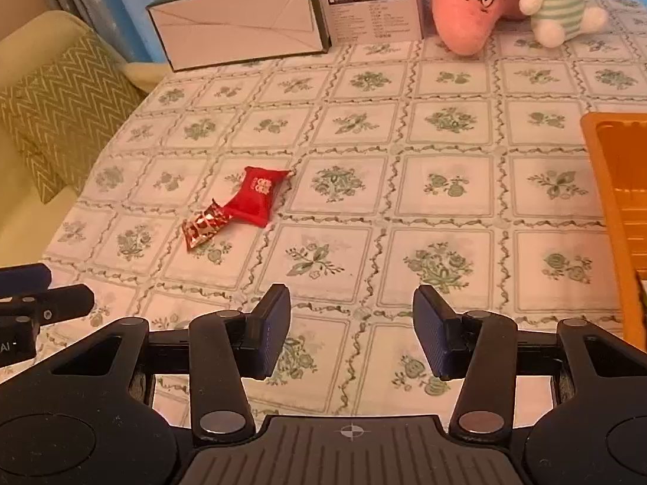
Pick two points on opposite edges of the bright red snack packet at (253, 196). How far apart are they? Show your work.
True size ≈ 5.2 cm
Endpoints: (243, 220), (266, 169)
Size in the image = √((266 − 243)² + (220 − 169)²) = 56 px
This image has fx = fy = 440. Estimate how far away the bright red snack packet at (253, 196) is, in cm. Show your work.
Depth = focal length × true size ÷ size in the image = 440 × 5.2 ÷ 56 = 40.9 cm
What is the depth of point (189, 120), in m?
0.556
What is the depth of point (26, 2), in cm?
119.6
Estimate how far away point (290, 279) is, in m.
0.351
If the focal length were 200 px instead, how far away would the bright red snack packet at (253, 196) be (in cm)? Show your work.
Depth = focal length × true size ÷ size in the image = 200 × 5.2 ÷ 56 = 18.6 cm
